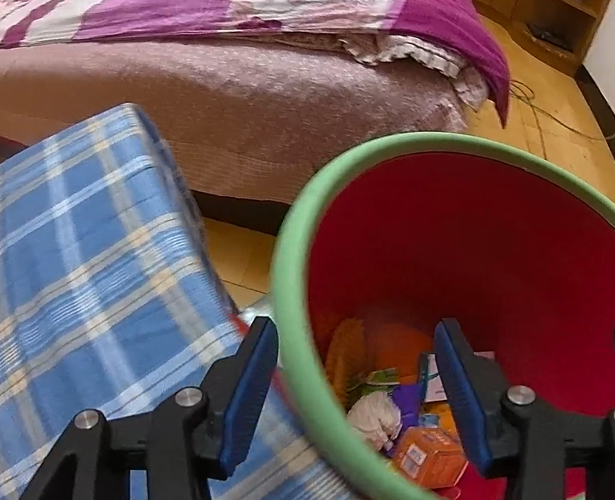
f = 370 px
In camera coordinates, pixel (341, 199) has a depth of 200 millimetres.
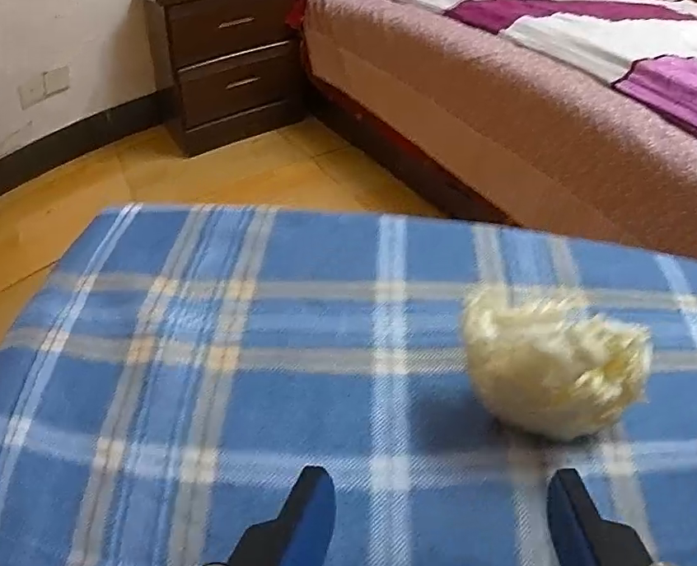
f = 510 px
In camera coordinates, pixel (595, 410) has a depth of 148 millimetres.
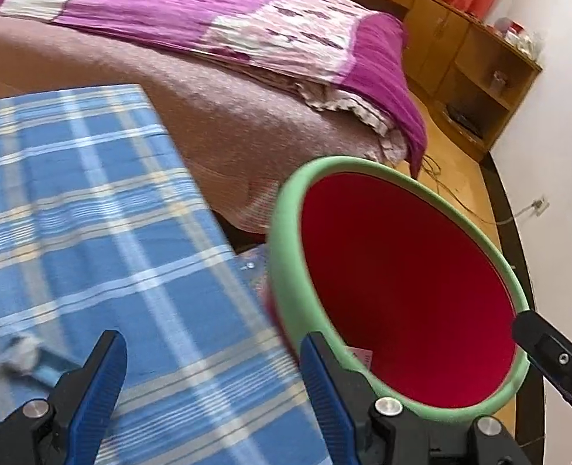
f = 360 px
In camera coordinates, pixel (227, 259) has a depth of 240 millimetres.
